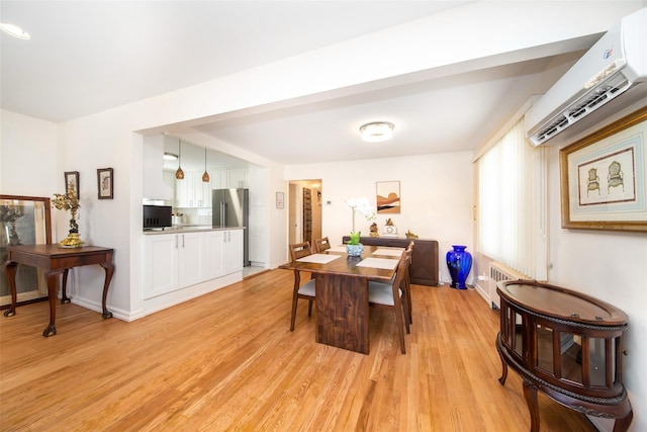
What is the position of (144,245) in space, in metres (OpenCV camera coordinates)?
(-2.06, 0.34, 2.60)

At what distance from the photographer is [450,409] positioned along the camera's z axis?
1.36 meters

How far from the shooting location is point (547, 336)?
1.42 m

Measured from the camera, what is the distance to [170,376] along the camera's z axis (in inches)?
64.1

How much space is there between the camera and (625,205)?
3.72 ft

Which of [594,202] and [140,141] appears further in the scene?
[140,141]

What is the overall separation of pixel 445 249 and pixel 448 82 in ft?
10.2

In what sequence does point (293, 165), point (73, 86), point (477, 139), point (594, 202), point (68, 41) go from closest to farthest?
point (594, 202)
point (68, 41)
point (73, 86)
point (477, 139)
point (293, 165)

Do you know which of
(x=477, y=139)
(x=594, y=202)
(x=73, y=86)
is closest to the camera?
(x=594, y=202)

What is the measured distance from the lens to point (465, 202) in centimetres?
408

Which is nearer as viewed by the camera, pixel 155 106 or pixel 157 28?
pixel 157 28

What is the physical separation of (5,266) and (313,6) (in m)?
4.06

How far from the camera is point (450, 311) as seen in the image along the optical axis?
280 centimetres

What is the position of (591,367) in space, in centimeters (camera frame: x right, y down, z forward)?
(138, 78, 117)

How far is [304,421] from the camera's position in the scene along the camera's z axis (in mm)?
1276

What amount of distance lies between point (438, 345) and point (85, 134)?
462cm

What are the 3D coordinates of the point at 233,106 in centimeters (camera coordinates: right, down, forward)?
(-77, -93, 193)

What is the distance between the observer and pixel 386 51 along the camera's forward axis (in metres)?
1.45

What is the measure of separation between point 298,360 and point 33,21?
2.90m

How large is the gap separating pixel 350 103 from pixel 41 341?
3.65m

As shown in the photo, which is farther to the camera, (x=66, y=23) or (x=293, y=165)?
(x=293, y=165)

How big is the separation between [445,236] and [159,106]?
15.2 feet

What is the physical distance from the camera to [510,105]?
7.64ft
